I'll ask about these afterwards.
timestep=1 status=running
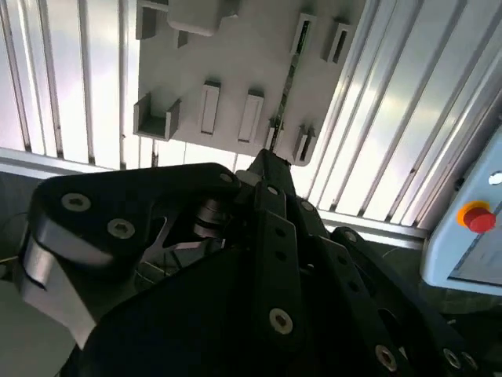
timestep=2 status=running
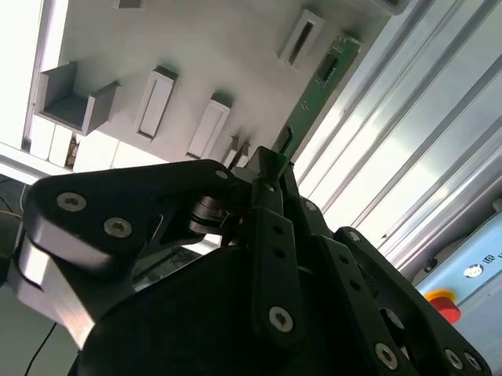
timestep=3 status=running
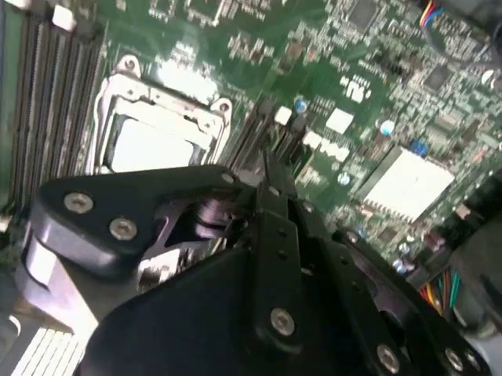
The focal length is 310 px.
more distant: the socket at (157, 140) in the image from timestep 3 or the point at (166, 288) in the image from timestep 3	socket at (157, 140) in the image from timestep 3
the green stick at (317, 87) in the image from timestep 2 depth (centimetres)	15
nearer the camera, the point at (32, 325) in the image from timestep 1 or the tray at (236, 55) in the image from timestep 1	tray at (236, 55) in the image from timestep 1
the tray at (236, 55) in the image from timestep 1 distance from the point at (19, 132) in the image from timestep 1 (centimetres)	28
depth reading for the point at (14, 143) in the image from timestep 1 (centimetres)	38
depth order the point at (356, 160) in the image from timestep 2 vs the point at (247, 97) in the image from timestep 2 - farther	point at (356, 160) in the image from timestep 2
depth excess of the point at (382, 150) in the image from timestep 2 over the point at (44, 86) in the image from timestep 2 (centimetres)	7
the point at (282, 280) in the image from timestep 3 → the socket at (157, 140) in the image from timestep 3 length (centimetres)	14
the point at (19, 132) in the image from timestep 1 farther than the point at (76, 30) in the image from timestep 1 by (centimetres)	6
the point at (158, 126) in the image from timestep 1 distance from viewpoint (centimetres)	34
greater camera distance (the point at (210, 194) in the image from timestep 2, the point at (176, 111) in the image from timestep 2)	point at (176, 111) in the image from timestep 2
